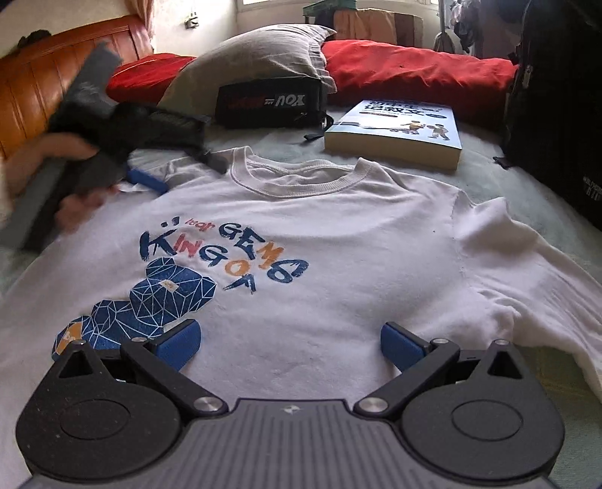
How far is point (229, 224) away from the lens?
0.230 m

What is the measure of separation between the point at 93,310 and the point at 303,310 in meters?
0.153

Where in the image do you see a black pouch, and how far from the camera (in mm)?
[271, 102], 440 mm

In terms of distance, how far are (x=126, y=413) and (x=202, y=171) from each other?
32.1 cm

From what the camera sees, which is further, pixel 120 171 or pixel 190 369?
pixel 120 171

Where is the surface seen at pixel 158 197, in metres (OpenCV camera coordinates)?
(-0.152, -0.069, 0.287)

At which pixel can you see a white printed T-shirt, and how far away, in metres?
(338, 241), 0.202 metres

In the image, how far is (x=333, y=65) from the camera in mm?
571

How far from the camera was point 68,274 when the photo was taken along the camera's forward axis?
0.662 feet

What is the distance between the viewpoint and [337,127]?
1.199 ft

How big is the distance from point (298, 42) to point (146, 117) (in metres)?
0.533

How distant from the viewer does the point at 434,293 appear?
0.158 meters

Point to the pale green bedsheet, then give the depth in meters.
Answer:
[489,165], 0.310 meters

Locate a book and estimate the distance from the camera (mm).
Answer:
(399,128), 347 mm

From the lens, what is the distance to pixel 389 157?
1.069 feet

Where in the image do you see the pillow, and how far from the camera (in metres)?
(256,57), 0.467 metres

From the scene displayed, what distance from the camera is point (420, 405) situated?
0.054m

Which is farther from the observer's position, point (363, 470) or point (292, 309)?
point (292, 309)

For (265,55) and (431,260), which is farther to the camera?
(265,55)

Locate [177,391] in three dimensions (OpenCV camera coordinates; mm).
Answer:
(-29, 34, 61)

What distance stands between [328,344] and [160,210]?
21.6cm

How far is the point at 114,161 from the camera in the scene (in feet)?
0.638
